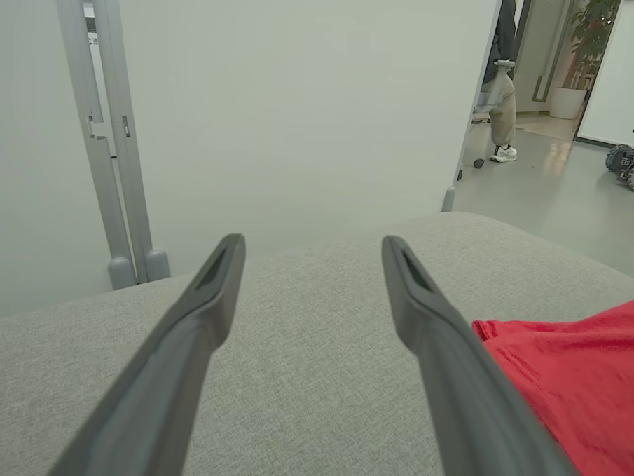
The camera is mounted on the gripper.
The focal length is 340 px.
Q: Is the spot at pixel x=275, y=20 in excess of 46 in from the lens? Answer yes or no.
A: no
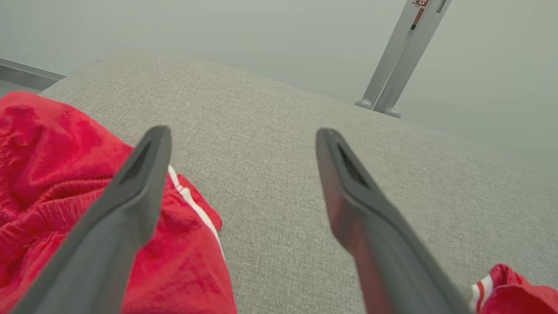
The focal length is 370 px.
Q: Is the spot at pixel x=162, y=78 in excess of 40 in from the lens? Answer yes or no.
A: no
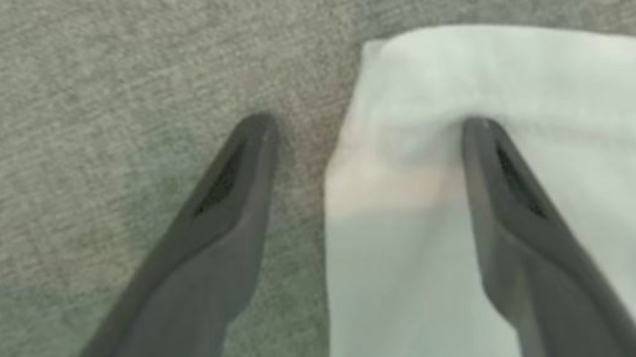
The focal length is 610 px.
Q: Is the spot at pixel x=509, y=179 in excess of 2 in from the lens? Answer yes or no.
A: yes
